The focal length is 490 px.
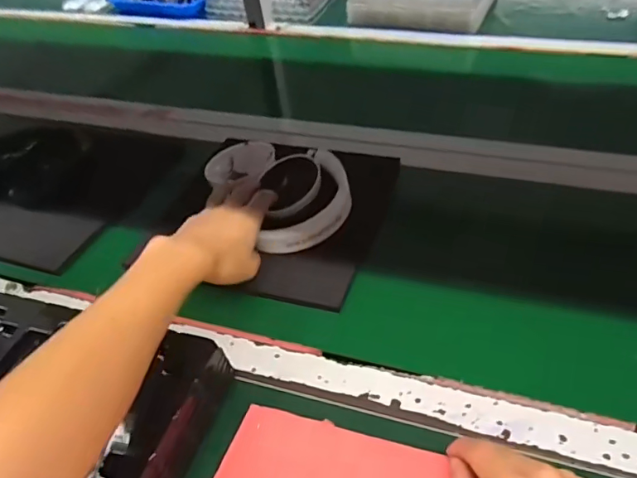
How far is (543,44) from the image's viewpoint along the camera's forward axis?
87.5cm

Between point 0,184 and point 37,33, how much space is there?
0.674 m

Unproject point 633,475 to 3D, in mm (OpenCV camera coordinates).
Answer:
(233, 175, 338)

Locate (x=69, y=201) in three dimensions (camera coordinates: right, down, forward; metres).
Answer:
(-0.317, -0.047, 0.669)

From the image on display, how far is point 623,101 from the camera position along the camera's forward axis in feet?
2.523

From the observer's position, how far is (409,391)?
0.415 m

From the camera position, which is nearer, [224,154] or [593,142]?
[224,154]

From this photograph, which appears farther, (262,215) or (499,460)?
(262,215)

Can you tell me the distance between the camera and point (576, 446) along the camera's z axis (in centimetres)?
35.8

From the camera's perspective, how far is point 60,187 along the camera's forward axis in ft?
2.223

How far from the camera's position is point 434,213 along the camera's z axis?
622 millimetres

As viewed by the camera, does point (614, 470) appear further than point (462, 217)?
No

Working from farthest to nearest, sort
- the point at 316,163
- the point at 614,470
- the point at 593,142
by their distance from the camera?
the point at 593,142, the point at 316,163, the point at 614,470

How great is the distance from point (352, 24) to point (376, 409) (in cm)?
83.8

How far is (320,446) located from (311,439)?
10mm

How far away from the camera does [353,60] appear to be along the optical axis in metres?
1.071

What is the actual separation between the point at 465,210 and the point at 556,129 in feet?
1.151

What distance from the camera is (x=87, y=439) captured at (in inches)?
11.66

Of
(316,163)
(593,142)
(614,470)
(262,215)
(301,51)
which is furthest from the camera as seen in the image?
(301,51)

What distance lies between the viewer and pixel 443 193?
2.053 ft

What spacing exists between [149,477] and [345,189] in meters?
0.344

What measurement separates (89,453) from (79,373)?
0.159 ft

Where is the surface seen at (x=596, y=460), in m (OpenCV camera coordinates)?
(0.211, 0.167, 0.349)
